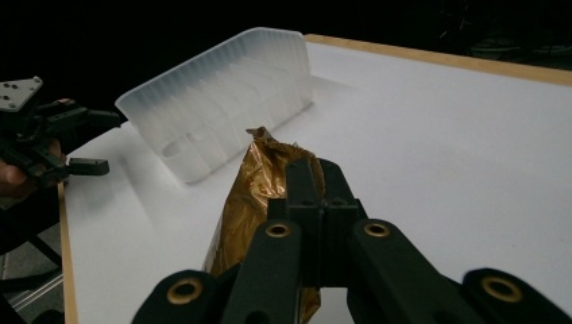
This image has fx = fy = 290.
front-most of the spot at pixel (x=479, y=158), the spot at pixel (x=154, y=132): spot at pixel (x=479, y=158)
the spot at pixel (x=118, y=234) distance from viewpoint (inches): 12.8
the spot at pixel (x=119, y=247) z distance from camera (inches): 12.2
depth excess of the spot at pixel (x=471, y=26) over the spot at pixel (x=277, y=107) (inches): 50.9
